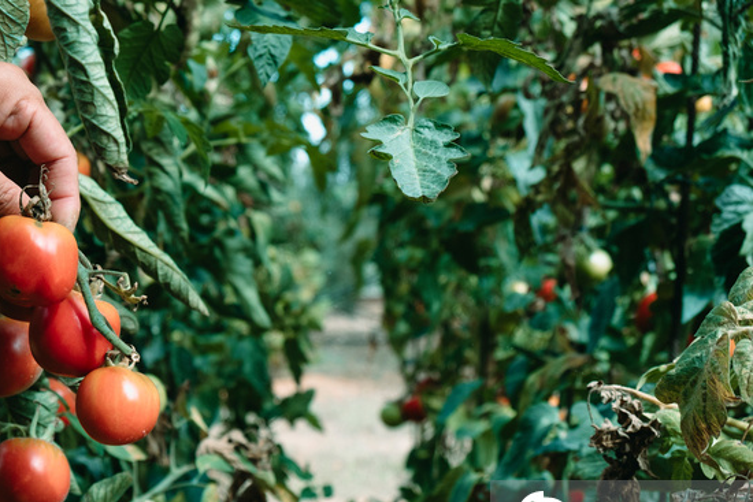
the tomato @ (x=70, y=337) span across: 5.6cm
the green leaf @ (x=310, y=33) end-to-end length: 9.2cm
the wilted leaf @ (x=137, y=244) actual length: 12.2cm
